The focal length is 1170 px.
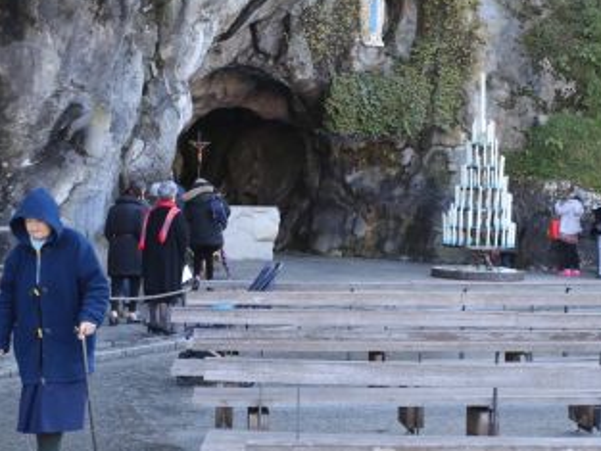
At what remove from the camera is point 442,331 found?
7419 millimetres

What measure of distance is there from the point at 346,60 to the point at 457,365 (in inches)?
700

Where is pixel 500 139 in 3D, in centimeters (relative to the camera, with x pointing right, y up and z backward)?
(392, 170, -2278)

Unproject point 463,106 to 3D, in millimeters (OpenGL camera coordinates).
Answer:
(3220, 2347, -22888)

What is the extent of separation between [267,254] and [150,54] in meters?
5.90

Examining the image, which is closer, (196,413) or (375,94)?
(196,413)

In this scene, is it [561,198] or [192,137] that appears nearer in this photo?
[561,198]

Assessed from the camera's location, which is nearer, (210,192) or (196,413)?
(196,413)

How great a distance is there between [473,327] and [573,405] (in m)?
1.11

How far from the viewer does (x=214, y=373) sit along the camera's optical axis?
5.66 meters

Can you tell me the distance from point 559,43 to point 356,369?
18.8m

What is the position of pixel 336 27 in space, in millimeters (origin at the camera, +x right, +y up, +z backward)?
(717, 3889, -22838)

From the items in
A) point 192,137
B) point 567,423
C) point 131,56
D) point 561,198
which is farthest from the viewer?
point 192,137

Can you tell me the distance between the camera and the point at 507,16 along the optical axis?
23.6 m

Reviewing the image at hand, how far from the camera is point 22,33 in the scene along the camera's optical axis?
14.0 metres

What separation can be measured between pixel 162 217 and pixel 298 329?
12.2 ft

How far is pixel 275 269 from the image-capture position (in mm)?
9409

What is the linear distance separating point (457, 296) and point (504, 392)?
122 inches

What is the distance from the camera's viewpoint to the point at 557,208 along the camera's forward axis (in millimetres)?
19612

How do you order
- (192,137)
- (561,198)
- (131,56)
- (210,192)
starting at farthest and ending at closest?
(192,137)
(561,198)
(131,56)
(210,192)

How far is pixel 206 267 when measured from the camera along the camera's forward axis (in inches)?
560

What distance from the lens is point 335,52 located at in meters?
22.8

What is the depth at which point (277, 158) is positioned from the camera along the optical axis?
27.2 meters
